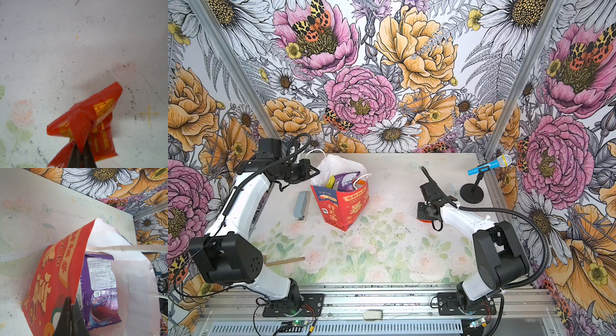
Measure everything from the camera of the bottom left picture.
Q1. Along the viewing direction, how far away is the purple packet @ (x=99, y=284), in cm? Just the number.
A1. 19.6

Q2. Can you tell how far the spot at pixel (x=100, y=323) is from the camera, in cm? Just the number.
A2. 20.5

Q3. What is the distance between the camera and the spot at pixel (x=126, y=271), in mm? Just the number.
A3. 236

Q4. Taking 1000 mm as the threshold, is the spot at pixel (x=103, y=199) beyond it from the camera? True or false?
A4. False

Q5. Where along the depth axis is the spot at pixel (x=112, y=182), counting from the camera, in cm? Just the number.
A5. 46.7

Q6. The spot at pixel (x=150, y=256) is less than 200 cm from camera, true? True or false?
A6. True

